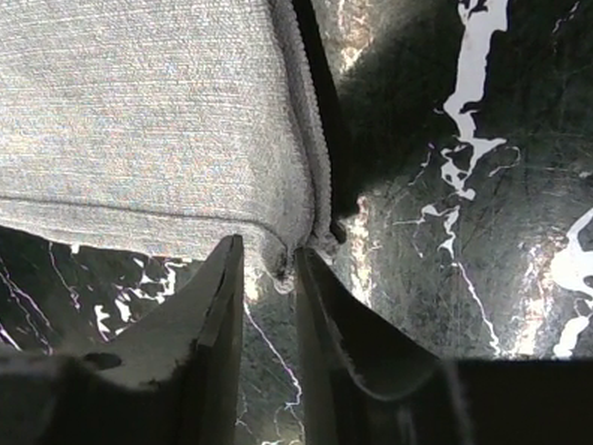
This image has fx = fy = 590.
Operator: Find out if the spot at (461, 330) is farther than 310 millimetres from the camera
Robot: no
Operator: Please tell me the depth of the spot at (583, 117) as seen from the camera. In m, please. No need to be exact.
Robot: I'd say 0.11 metres.
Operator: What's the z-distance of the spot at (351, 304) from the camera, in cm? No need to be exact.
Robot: Looks like 10 centimetres.
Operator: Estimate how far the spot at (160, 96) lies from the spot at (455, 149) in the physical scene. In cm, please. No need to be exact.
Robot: Best guess: 8 centimetres.
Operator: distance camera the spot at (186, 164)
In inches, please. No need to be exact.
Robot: 7 inches.
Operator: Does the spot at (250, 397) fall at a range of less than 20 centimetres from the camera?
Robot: no
